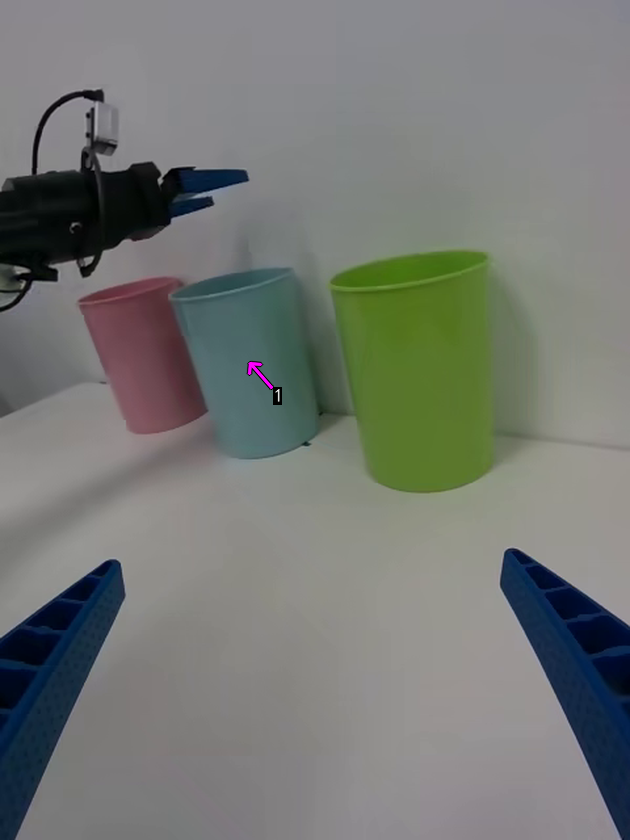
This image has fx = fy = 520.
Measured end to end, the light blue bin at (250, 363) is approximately 24.6 centimetres.
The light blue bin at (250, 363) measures 14.5 centimetres across.
